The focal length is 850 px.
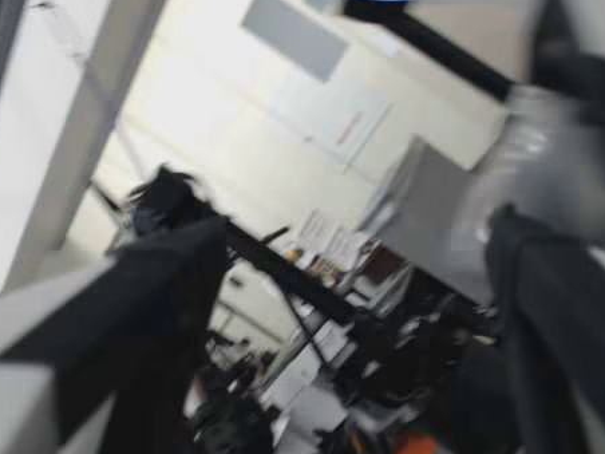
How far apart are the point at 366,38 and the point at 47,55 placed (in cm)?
137.2

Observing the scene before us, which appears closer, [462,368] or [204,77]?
[462,368]

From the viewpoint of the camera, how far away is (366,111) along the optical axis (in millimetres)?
3949

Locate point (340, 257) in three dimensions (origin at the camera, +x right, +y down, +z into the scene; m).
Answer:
(0.157, 0.127, 3.515)

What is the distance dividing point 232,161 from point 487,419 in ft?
11.620

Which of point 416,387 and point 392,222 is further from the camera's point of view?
point 392,222

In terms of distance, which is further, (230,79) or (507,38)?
(230,79)

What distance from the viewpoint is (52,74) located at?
3.630 m

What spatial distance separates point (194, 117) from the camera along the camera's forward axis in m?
4.081

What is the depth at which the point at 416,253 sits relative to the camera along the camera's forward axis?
8.244 feet

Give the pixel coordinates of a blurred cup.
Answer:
[532, 161]

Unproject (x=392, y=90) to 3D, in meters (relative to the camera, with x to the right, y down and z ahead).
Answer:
(0.411, -0.622, 3.886)

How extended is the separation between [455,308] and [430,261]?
5.940 ft

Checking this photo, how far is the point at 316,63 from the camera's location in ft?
12.735

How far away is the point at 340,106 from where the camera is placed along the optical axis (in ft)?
12.977

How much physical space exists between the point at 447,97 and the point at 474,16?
0.828 m

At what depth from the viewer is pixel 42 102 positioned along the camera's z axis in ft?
12.126

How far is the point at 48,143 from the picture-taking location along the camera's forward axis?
3774mm
